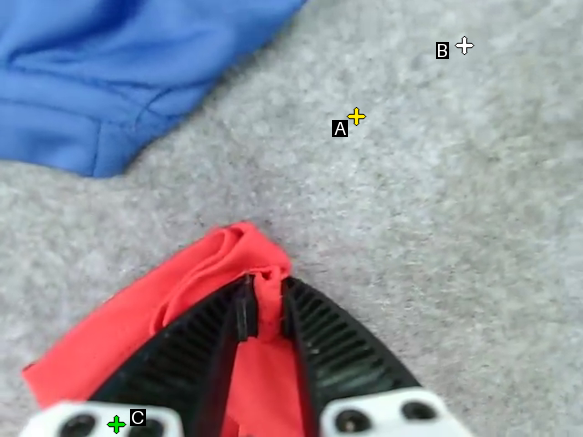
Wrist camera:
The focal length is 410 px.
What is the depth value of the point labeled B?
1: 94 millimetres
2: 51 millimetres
1: 94 millimetres
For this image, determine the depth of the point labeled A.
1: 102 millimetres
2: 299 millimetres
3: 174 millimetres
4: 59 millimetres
1: 102 millimetres
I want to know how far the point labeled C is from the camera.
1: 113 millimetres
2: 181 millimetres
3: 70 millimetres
3: 70 millimetres
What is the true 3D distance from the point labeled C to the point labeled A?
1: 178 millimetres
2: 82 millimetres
2: 82 millimetres
